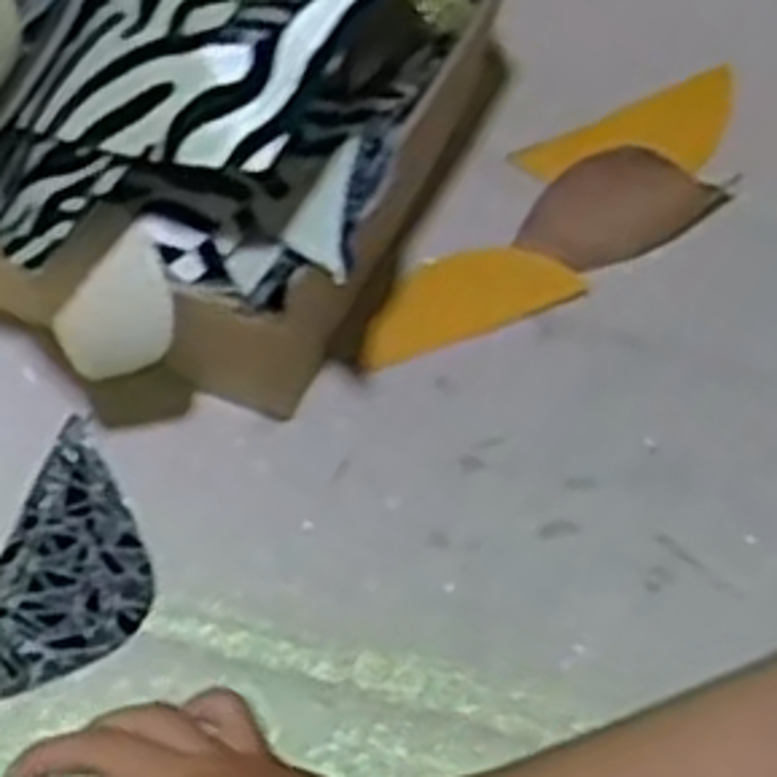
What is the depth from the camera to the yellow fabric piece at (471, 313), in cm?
73.8
